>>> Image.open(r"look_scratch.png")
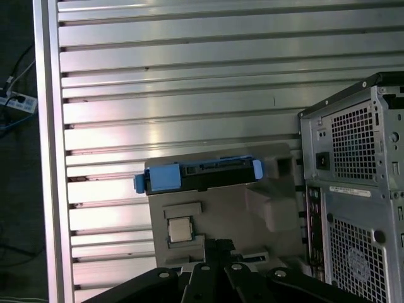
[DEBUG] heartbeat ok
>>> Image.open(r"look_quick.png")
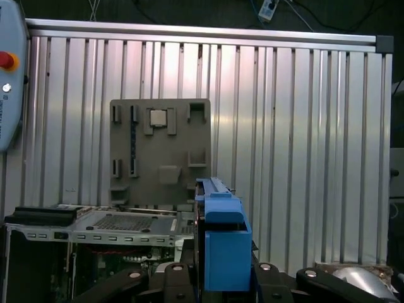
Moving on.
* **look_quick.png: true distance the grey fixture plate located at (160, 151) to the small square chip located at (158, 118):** 0.07m
